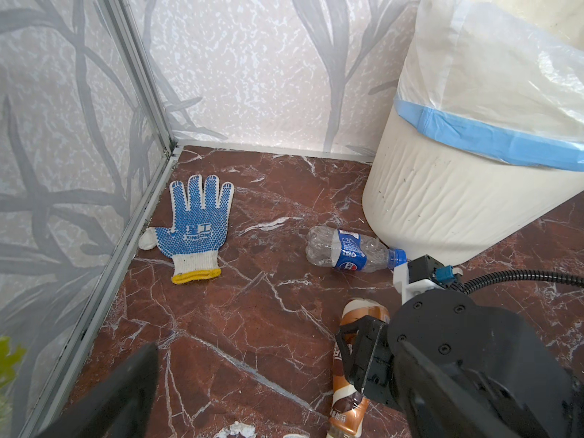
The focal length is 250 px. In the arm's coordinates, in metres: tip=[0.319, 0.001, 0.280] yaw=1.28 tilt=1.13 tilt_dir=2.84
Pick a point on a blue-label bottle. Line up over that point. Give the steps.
Blue-label bottle: pixel (348, 253)
Where the gripper would land: (269, 405)
Error right in the picture: about 0.117 m
Error up in the picture: about 0.171 m
Picture right, in the arm's axes = (cos(yaw), sin(yaw)) = (cos(1.28), sin(1.28)) = (0.287, 0.958)
Picture up, in the arm's axes = (-sin(yaw), cos(yaw)) = (-0.958, 0.287)
Move = error right * picture right + error up * picture up = 0.117 * (0.287, 0.958) + 0.171 * (-0.958, 0.287) = (-0.130, 0.161) m
Goal = tip + move = (0.319, 0.001) + (-0.130, 0.161) = (0.189, 0.162) m
Length of the move = sqrt((-0.130)^2 + 0.161^2) = 0.207 m
Already lined up (within 0.02 m)? 0.207 >= 0.02, so no
